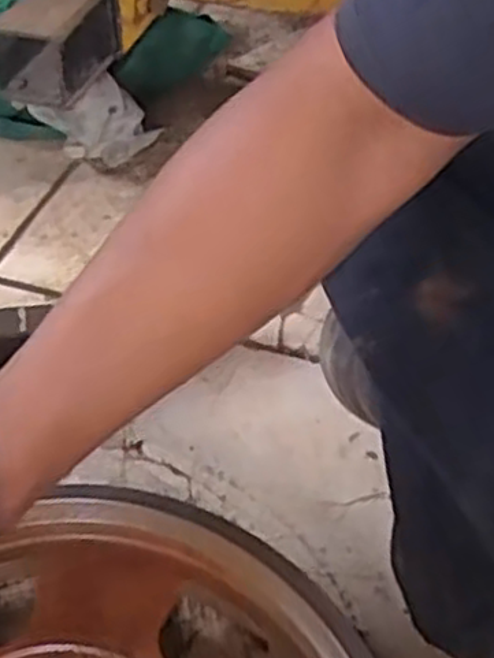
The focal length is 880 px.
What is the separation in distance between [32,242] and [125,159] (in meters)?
0.118

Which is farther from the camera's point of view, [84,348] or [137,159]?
[137,159]

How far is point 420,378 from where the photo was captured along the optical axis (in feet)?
1.423

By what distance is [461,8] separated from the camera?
29.9 cm

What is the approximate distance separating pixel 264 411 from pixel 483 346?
19.5cm

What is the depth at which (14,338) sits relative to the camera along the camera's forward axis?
21.90 inches

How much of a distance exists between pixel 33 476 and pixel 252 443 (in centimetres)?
17.9

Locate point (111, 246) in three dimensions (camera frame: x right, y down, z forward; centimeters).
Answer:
(-6.1, -3.7, 39.0)

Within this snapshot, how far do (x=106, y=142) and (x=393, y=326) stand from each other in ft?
1.224

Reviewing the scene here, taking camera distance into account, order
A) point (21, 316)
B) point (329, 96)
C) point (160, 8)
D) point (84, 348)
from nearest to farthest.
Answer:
point (329, 96)
point (84, 348)
point (21, 316)
point (160, 8)

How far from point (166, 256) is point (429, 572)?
0.692 feet

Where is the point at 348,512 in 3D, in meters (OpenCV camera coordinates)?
(0.056, 0.104, 0.528)

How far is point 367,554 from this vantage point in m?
0.509

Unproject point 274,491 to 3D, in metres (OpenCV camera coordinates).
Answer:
(0.015, 0.095, 0.537)

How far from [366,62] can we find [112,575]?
0.959ft

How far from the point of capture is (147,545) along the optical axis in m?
0.475

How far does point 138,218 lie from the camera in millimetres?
383

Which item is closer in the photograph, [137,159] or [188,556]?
[188,556]

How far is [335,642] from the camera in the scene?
0.421 meters

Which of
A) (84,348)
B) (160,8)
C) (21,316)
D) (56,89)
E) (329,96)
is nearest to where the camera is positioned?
(329,96)

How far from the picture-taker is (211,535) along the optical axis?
1.516ft

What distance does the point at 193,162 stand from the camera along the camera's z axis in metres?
0.370
